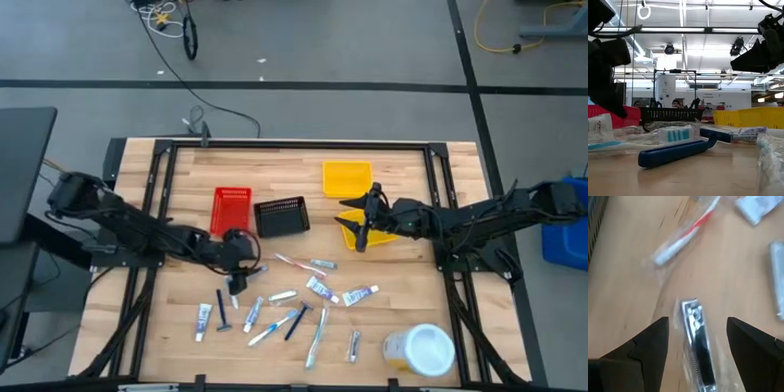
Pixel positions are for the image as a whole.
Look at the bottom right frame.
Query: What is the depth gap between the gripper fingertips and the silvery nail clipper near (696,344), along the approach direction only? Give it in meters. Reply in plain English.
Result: Only counting the approach direction, the silvery nail clipper near (696,344) is forward of the fingertip plane by 0.024 m.
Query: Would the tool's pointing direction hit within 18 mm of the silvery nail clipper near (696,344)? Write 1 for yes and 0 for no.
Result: 0
